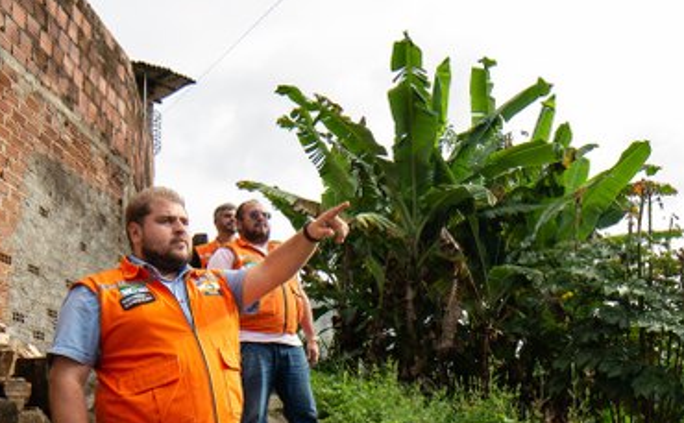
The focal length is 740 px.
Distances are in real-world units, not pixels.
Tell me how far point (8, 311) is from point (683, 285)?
5.10m

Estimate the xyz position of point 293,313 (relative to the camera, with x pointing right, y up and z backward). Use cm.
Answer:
(-25, -55, -401)

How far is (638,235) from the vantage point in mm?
7272

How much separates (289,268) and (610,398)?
4.64m

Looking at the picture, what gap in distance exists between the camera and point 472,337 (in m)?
7.21

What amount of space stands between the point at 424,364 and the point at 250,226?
11.7 feet

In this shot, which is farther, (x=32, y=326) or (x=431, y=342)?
(x=431, y=342)

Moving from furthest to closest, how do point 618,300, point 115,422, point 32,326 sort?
point 618,300
point 32,326
point 115,422

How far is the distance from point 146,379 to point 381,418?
3.73 metres

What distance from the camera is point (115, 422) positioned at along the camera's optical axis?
2316 mm

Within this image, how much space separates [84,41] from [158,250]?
386cm

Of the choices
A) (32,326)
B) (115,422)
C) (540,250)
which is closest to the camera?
(115,422)

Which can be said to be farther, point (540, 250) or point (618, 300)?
point (540, 250)

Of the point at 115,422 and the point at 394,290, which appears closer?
the point at 115,422

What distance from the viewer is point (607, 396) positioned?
6.22m

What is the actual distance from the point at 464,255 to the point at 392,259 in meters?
0.73

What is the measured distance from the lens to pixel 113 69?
6475mm

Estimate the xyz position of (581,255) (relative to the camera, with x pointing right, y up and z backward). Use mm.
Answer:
(2288, -407, -6812)

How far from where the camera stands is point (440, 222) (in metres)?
7.22

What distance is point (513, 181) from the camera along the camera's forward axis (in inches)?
306

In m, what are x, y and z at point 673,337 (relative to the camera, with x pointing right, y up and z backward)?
(2.87, -1.06, -5.94)

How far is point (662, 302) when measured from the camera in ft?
19.6

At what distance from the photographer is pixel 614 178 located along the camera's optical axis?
24.1ft
